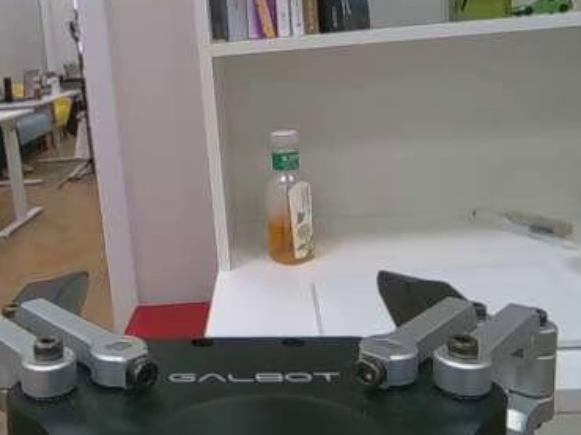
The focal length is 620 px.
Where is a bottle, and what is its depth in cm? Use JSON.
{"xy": [288, 196], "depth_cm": 92.3}
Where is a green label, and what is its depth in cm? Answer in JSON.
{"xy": [285, 163], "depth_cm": 93.1}
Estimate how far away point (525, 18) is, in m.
0.799
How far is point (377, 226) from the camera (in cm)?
108.9
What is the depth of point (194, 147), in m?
1.163
